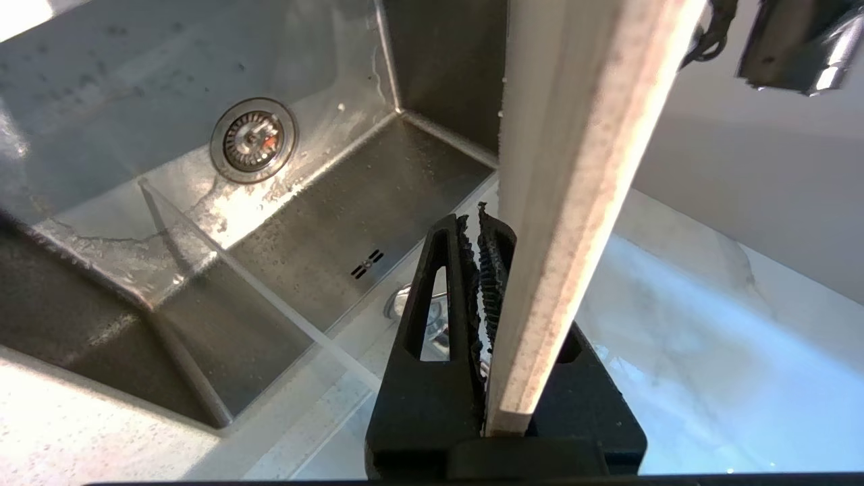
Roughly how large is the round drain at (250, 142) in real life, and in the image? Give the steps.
Real size: about 11.6 cm
Opposite edges: (220, 173), (285, 108)
Apparent size = sqrt((285 - 220)^2 + (173 - 108)^2) = 92 px
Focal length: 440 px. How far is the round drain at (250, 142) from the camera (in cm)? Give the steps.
Distance from the camera = focal length * real size / apparent size = 440 * 11.6 / 92 = 55.5 cm
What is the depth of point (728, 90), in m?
0.528
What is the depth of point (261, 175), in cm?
58.6
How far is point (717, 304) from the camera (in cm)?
61.0
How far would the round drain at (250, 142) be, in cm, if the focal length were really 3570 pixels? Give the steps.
Distance from the camera = focal length * real size / apparent size = 3570 * 11.6 / 92 = 450.1 cm
